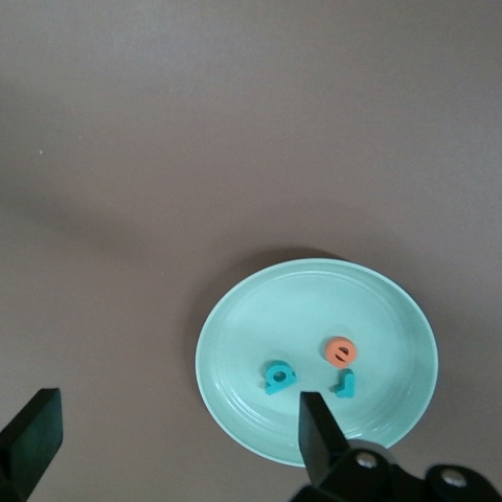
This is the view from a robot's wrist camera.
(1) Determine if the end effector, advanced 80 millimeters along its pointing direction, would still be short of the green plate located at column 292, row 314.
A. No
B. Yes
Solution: B
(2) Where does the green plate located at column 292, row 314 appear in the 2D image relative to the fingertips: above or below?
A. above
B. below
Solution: A
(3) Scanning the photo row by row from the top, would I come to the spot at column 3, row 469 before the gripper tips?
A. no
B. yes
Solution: A
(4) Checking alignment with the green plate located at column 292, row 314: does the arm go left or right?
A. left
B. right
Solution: B
